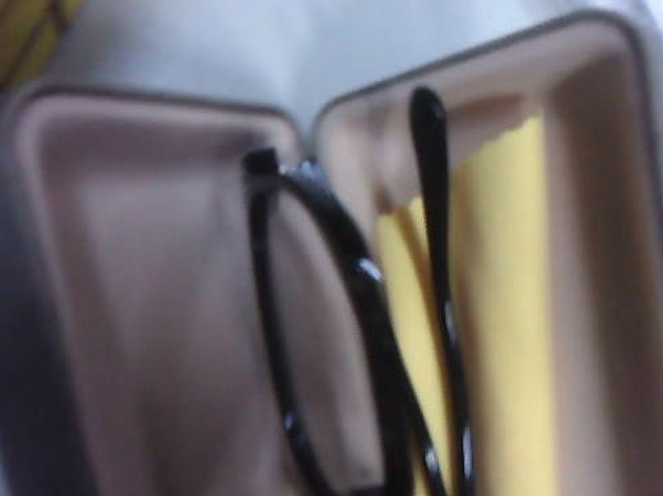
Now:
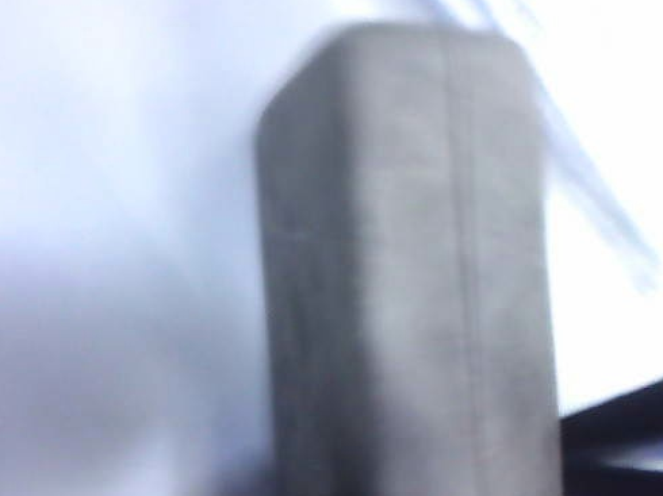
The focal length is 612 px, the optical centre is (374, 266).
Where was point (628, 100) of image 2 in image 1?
out of view
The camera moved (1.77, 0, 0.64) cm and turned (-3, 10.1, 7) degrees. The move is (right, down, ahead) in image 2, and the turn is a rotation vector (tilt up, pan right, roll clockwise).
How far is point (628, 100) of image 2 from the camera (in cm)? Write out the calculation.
Match in image 1: out of view, so can't triangulate
Depth by eye ≈ 19.6 cm
